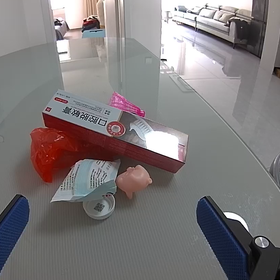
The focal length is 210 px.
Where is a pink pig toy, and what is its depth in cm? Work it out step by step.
Position in the image: (134, 181)
Endpoints: (121, 190), (146, 170)
Size in pixels = √((146 − 121)² + (190 − 170)²) = 32 px
Physical size ≈ 4.1 cm
Depth = focal length × physical size / size in pixels = 210 × 4.1 / 32 = 26.9 cm
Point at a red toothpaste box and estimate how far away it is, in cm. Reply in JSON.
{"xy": [115, 130], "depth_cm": 27.7}
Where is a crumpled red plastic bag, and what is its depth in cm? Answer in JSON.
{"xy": [54, 154], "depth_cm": 27.4}
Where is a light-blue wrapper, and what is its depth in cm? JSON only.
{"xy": [88, 181], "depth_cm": 22.5}
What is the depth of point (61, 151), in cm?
28.1
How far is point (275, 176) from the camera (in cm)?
28.8
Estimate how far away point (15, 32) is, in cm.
167.4
